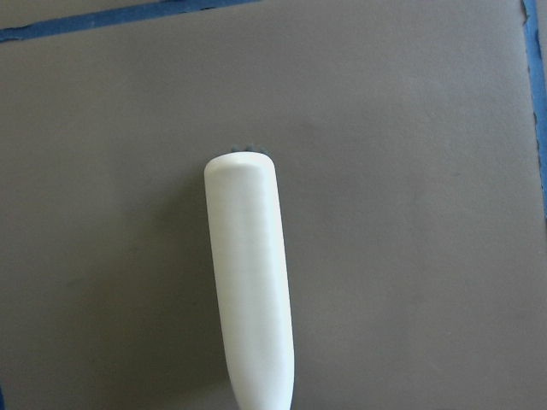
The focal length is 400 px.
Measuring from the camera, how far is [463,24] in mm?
266

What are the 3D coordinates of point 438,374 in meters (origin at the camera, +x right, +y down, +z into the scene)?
(0.118, 0.123, 0.284)

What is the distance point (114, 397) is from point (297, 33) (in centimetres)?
28.6

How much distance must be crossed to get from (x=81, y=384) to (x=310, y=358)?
16.5 cm

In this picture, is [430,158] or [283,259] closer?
[283,259]

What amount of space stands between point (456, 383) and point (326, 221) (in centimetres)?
15.1

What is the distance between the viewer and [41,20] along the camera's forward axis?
26.4 centimetres

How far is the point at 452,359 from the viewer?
28.3 centimetres

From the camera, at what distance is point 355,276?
0.278 meters

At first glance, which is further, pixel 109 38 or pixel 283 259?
pixel 109 38

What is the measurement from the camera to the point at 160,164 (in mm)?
271

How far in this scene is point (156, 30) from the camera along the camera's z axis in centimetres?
26.5

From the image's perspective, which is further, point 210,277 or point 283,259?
point 210,277

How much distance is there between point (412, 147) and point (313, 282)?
0.116 metres

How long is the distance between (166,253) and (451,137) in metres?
0.213

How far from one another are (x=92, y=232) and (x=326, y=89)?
18.9cm

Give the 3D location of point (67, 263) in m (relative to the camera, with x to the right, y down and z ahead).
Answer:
(-0.145, 0.042, 0.276)

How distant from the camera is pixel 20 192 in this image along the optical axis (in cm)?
27.2

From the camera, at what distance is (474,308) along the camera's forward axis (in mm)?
281

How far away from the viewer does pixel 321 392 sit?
0.284 metres

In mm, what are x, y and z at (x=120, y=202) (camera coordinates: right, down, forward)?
(-106, -1, 273)
